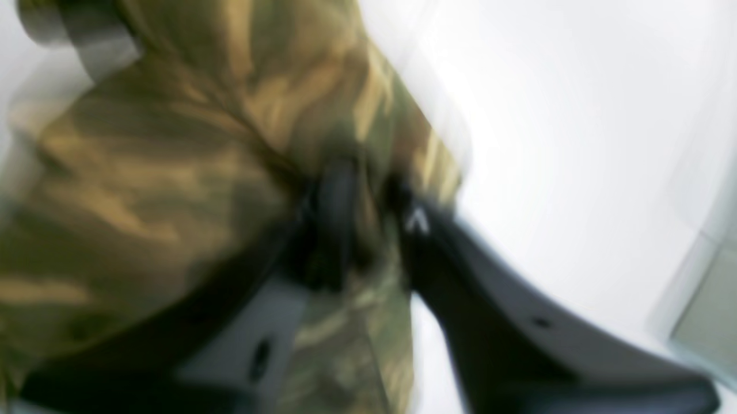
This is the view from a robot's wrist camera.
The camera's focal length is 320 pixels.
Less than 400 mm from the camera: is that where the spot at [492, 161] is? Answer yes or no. Yes.
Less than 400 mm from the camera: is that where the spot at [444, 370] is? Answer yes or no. Yes.
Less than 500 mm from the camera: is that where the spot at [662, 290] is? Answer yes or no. Yes.
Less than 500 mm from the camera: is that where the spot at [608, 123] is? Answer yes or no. Yes.
